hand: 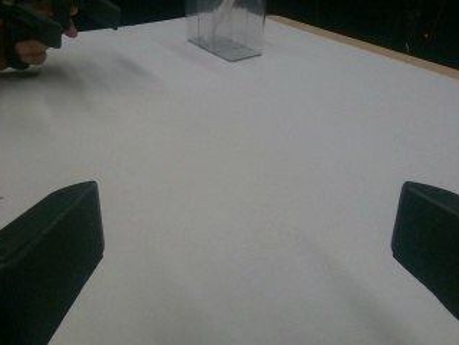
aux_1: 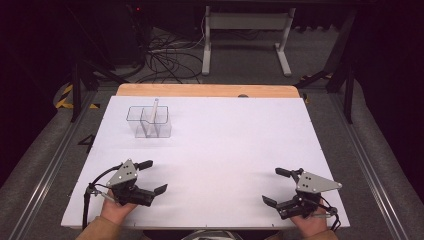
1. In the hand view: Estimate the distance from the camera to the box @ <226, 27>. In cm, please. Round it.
about 43 cm
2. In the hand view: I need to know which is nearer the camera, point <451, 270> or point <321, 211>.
point <451, 270>
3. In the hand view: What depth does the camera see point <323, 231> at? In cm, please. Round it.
about 20 cm
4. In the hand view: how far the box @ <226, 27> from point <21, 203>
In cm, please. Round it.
about 34 cm
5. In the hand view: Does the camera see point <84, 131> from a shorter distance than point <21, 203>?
no
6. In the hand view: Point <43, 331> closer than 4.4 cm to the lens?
no
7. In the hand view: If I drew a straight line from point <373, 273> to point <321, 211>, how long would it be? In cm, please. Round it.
about 5 cm
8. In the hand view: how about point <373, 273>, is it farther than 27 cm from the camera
no
